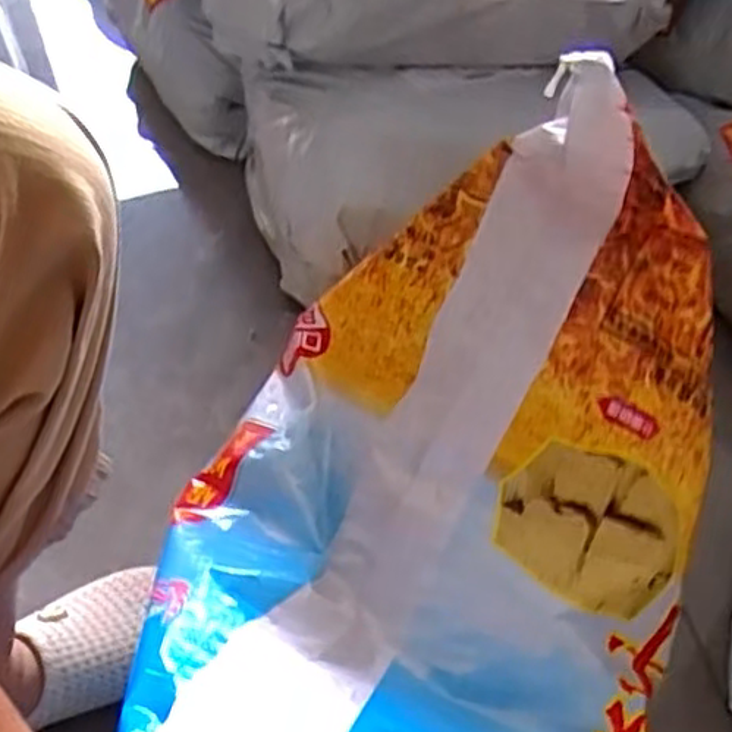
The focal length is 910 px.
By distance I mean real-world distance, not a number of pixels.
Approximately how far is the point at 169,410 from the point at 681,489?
0.45 metres

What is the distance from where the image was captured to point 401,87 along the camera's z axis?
0.80 m

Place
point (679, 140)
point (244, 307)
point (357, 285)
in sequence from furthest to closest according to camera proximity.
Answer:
point (244, 307) → point (679, 140) → point (357, 285)

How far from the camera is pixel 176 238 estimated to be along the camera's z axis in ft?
3.08

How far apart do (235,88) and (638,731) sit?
71.8 cm

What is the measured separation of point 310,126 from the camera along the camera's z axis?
787 mm

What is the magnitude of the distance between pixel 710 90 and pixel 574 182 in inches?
13.86

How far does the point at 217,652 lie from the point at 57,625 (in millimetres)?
208

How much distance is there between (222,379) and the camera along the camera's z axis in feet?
2.75

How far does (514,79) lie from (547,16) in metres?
0.06

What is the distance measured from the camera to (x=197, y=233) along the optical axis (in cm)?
94.7

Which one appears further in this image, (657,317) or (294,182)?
(294,182)

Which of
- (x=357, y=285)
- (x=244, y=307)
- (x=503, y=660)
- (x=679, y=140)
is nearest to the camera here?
(x=503, y=660)

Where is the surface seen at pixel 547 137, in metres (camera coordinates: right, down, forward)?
(0.107, -0.133, 0.557)

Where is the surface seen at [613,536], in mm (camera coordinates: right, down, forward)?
(156, 109, 568)

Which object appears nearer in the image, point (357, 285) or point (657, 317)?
point (657, 317)

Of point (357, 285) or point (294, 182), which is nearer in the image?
point (357, 285)

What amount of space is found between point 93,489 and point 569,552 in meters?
0.29

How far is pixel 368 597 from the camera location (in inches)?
23.31

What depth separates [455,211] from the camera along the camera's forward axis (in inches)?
24.36

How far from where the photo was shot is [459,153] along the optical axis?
80.5 cm

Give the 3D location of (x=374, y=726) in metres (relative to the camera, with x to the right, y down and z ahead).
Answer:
(0.004, 0.195, 0.470)

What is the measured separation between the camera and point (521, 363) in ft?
1.91
